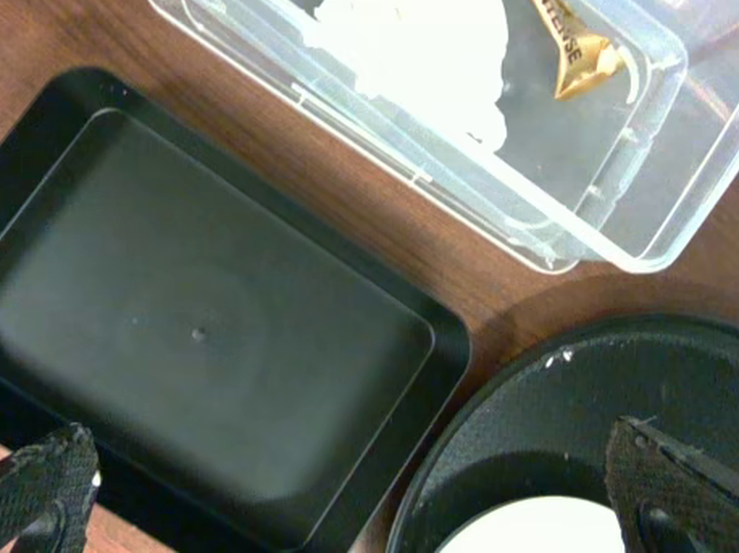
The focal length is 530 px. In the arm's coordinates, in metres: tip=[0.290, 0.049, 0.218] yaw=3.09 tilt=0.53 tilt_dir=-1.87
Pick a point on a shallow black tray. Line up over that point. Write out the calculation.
Shallow black tray: at (126, 297)
Spot straight below the gripper: (301, 340)
Offset right in the image ≈ -0.101 m
Offset up in the image ≈ 0.025 m
Image right, in the arm's axes = (cos(yaw), sin(yaw)) = (cos(3.09), sin(3.09)) = (-0.999, 0.052)
Image up, in the arm's axes = (-sin(yaw), cos(yaw)) = (-0.052, -0.999)
Move = offset right * image right + offset up * image up = -0.101 * (-0.999, 0.052) + 0.025 * (-0.052, -0.999) = (0.100, -0.030) m
Target = tip + move = (0.290, 0.049) + (0.100, -0.030) = (0.390, 0.019) m
Distance to move = sqrt(0.100^2 + (-0.030)^2) = 0.104 m
Lined up to begin with (within 0.02 m)? 0.104 >= 0.02, so no
